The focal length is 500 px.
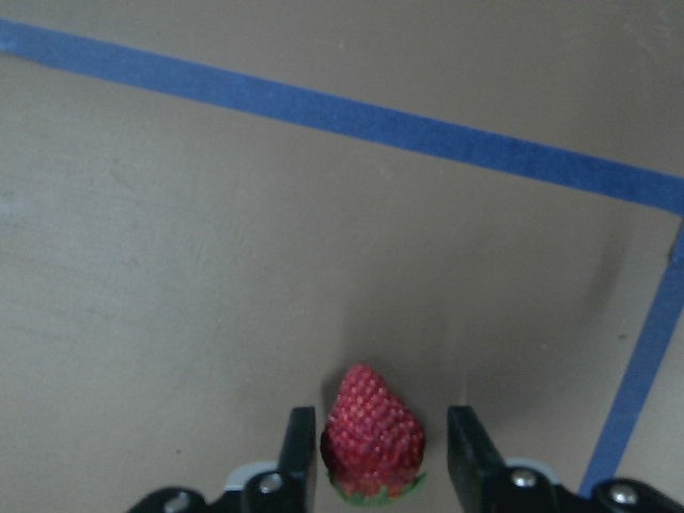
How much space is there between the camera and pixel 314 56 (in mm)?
138

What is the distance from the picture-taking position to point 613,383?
0.524ft

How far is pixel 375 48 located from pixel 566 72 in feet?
0.176

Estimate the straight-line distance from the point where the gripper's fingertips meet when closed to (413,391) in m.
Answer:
0.018

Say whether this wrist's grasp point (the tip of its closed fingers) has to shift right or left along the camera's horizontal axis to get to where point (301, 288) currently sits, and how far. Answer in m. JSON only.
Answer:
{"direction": "left", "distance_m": 0.025}

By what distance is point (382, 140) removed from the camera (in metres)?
0.143

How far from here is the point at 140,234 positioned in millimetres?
150

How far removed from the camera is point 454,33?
0.136 metres

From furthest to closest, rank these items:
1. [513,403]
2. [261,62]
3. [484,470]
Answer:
[513,403] > [261,62] > [484,470]

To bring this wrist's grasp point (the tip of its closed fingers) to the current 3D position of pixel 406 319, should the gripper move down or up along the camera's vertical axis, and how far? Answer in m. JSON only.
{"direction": "up", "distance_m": 0.039}

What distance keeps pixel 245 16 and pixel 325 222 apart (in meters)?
0.061

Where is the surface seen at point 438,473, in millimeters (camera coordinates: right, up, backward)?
(32, -73, -168)

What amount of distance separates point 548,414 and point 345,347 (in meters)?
0.070

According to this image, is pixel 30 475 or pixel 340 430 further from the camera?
pixel 30 475

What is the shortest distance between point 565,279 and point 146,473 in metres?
0.152

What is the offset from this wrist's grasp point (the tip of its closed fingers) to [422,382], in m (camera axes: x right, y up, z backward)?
(0.013, 0.018, 0.000)

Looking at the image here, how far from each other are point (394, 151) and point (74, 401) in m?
0.131

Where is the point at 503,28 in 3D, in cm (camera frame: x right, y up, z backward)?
(4.4, 6.3, -13.5)

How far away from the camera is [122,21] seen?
136 mm

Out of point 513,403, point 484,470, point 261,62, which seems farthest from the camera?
point 513,403

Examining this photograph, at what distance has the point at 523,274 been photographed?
15.2cm

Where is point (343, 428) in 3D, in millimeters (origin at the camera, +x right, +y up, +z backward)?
(0, -48, -139)

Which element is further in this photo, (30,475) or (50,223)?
(30,475)

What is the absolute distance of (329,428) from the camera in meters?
0.143

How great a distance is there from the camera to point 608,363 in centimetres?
15.8

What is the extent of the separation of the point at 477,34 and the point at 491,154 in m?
0.033

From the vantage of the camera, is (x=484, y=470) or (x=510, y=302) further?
(x=510, y=302)
